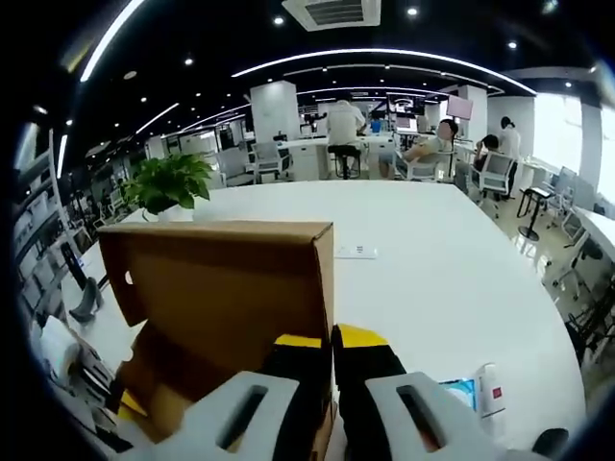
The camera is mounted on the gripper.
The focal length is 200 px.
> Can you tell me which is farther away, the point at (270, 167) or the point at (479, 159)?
point at (270, 167)
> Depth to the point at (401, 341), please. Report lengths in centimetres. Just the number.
26.6
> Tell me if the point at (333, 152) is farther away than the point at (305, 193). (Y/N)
Y
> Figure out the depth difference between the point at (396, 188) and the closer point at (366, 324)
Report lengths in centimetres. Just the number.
52.8
